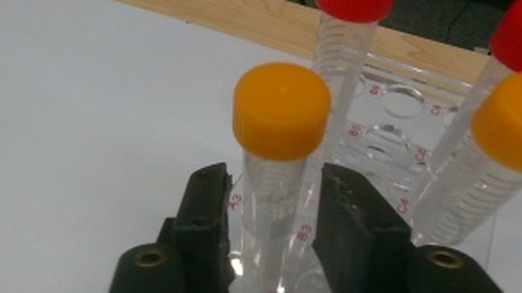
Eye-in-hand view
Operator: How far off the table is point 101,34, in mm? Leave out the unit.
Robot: 0
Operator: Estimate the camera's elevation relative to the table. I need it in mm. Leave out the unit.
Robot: 178
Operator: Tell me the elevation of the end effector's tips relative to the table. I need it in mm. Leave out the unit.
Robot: 83
